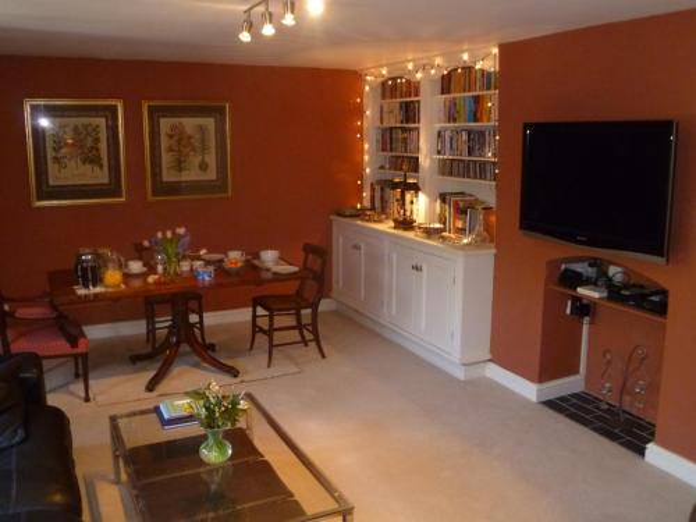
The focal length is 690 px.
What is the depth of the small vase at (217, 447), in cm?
285.5
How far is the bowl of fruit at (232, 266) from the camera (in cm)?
479.3
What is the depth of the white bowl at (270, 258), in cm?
489.1
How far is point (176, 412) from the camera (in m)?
3.230
